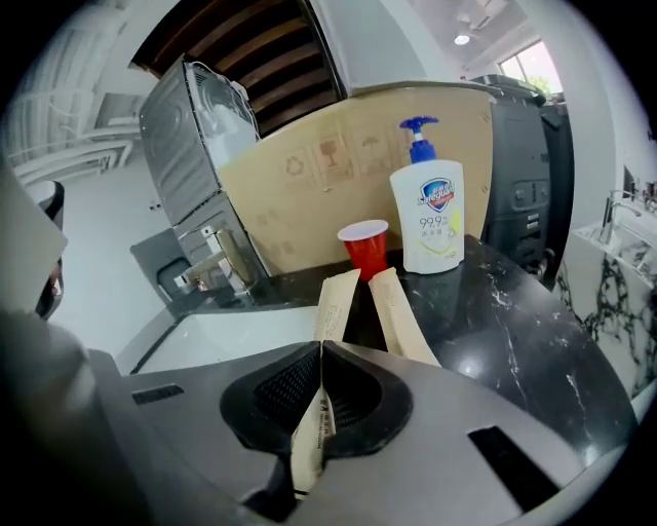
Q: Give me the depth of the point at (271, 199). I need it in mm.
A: Roughly 262 mm
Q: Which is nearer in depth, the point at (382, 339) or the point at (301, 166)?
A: The point at (382, 339)
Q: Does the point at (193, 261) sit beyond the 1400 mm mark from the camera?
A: No
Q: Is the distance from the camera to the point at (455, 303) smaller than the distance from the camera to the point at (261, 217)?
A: Yes
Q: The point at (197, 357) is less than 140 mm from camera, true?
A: No
